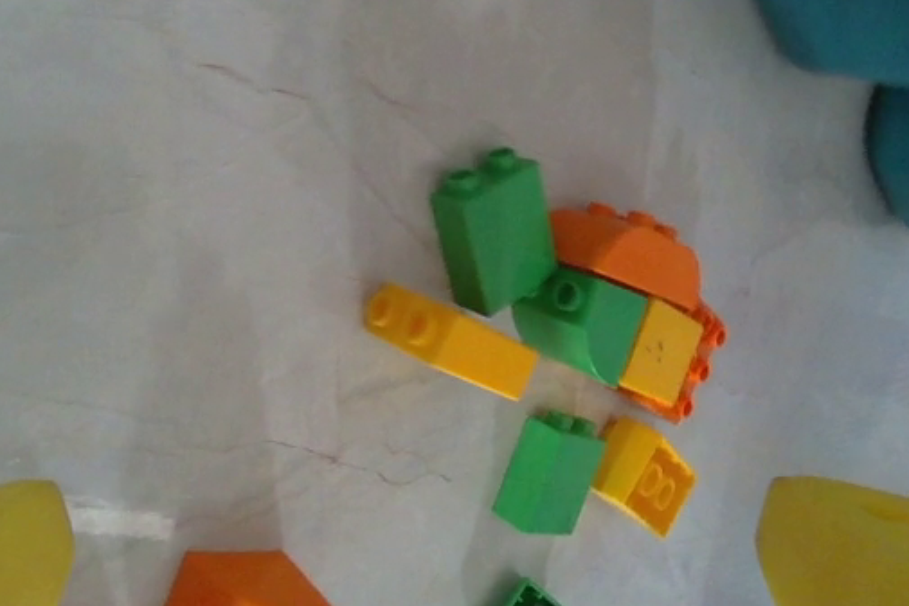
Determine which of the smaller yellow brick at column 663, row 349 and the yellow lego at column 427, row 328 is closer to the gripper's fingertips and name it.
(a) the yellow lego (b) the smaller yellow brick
a
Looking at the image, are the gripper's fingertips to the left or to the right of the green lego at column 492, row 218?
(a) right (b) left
b
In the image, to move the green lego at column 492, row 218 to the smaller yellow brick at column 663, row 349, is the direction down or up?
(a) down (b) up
a
